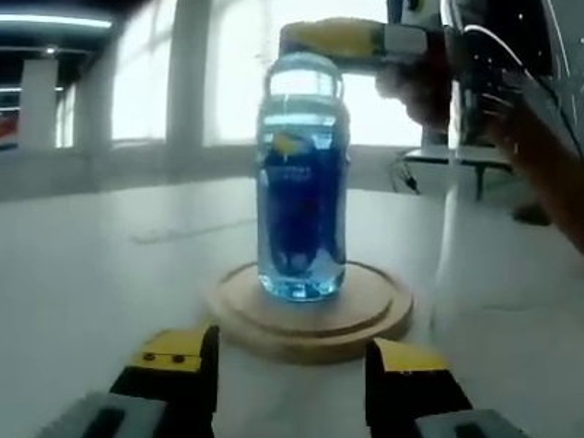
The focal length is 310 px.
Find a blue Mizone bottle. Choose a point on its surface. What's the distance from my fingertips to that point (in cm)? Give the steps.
Where the fingertips would meet: at (294, 319), depth ≈ 12.4 cm
Blue Mizone bottle: at (303, 124), depth ≈ 19.9 cm
Forward = object depth − fingertip depth = 19.9 − 12.4 = 7.5 cm
Right of the fingertips ≈ 0.5 cm
Down from the fingertips ≈ -10.1 cm
Straight-line distance = √(forward² + right² + down²) = √(7.5² + 0.5² + (-10.1)²) = 12.6 cm
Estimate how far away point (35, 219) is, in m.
0.508
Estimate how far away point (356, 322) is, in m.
0.195
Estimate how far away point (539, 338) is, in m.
0.166
